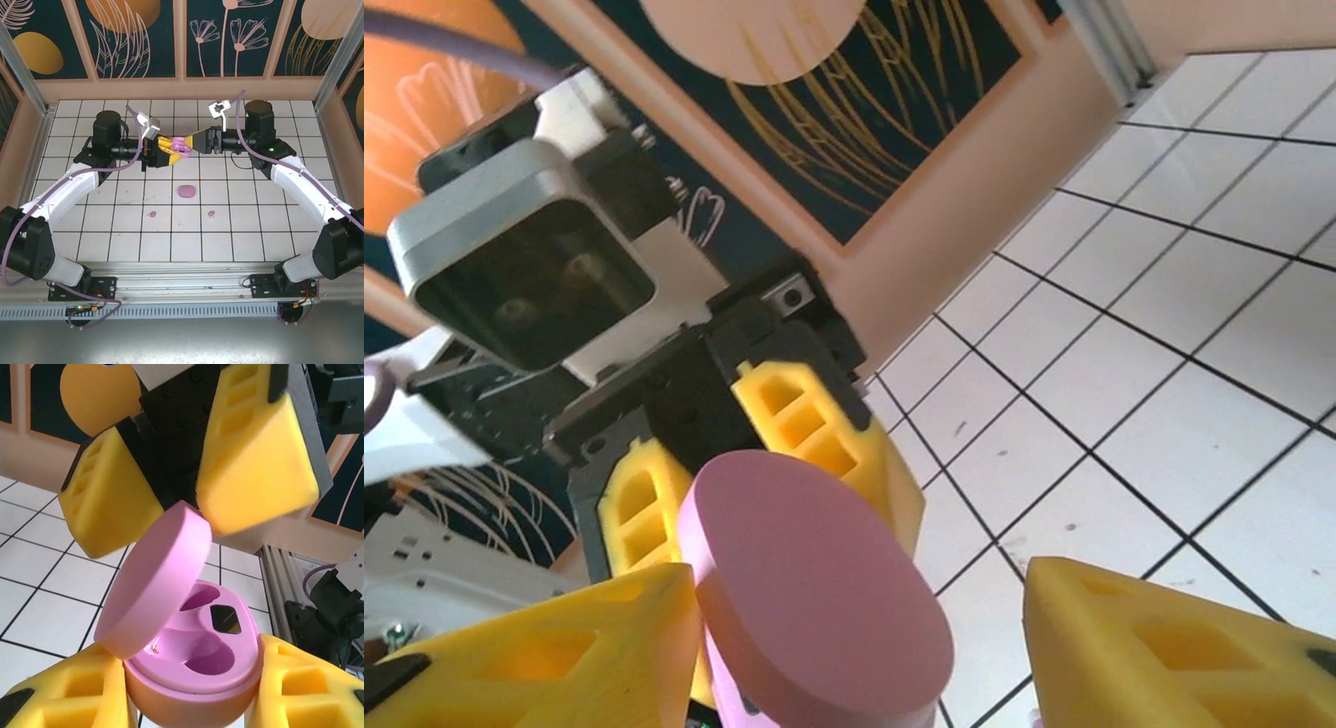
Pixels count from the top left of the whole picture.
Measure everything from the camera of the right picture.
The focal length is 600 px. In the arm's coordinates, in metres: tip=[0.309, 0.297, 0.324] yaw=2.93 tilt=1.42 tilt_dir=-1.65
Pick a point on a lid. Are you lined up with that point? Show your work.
Lid: pixel (821, 594)
Where the gripper would land if it went straight down: (872, 597)
Gap right in the picture ≈ -0.005 m
Gap up in the picture ≈ 0.000 m
Picture right, in the arm's axes = (cos(yaw), sin(yaw)) = (cos(2.93), sin(2.93)) = (-0.978, 0.210)
Picture up, in the arm's axes = (-sin(yaw), cos(yaw)) = (-0.210, -0.978)
Move = gap right × picture right + gap up × picture up = -0.005 × (-0.978, 0.210) + 0.000 × (-0.210, -0.978) = (0.005, -0.001) m
Goal = tip + move = (0.309, 0.297) + (0.005, -0.001) = (0.314, 0.296) m
Length of the move = √(0.005² + (-0.001)²) = 0.005 m
Lined up (within 0.02 m)? 0.005 < 0.02, so yes
